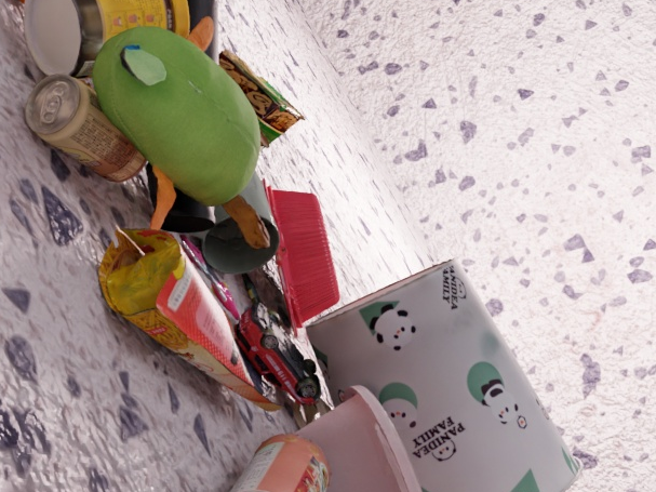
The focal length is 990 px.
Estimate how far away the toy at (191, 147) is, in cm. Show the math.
Edge pixels: (160, 27), (253, 248)
Actual size ≈ 21.1 cm
Size in the image = sqrt((253 - 160)^2 + (248 - 27)^2) = 240 px
Distance from the camera = focal length * actual size / size in the image = 990 * 21.1 / 240 = 87.0 cm
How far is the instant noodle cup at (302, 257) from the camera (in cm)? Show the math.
Edge pixels: (268, 186), (299, 329)
Actual size ≈ 17.3 cm
Size in the image = sqrt((299 - 268)^2 + (329 - 186)^2) = 146 px
Distance from the camera = focal length * actual size / size in the image = 990 * 17.3 / 146 = 117.3 cm
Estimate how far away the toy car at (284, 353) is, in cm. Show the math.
Edge pixels: (243, 313), (315, 402)
Actual size ≈ 11.8 cm
Size in the image = sqrt((315 - 243)^2 + (402 - 313)^2) = 114 px
Distance from the camera = focal length * actual size / size in the image = 990 * 11.8 / 114 = 102.5 cm
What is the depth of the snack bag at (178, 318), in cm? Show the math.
Edge pixels: (147, 229), (266, 410)
Actual size ≈ 18.6 cm
Size in the image = sqrt((266 - 147)^2 + (410 - 229)^2) = 217 px
Distance from the camera = focal length * actual size / size in the image = 990 * 18.6 / 217 = 84.9 cm
